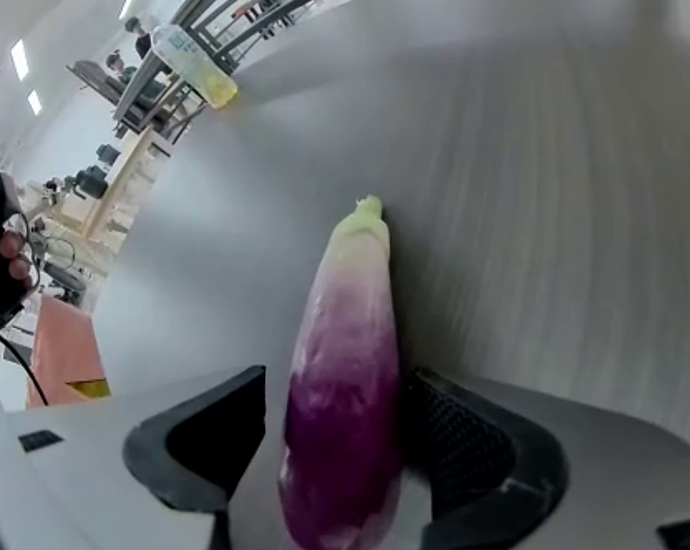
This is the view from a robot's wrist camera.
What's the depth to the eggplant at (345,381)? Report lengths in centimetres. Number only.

8.1

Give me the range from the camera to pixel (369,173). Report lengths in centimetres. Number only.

15.8

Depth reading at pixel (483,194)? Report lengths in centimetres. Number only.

11.6

